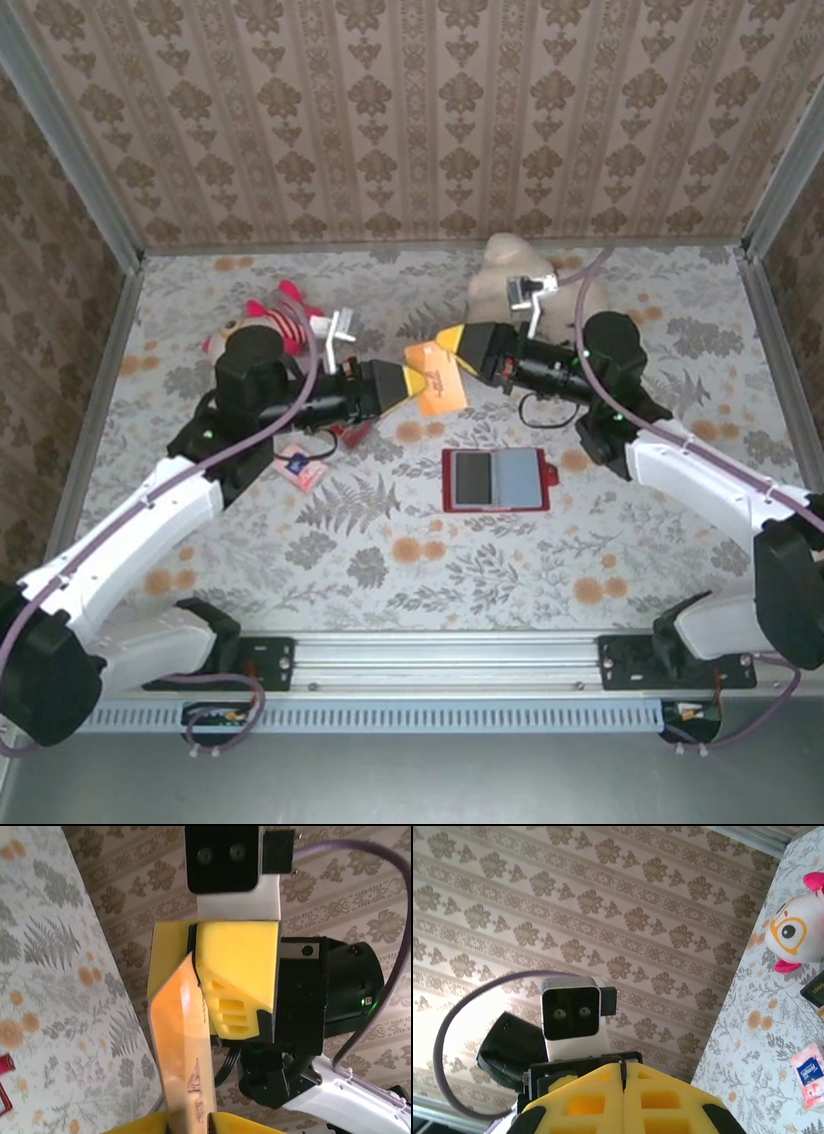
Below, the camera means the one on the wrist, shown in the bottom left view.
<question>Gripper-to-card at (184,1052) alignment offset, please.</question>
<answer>Left 0.2cm, up 2.3cm</answer>
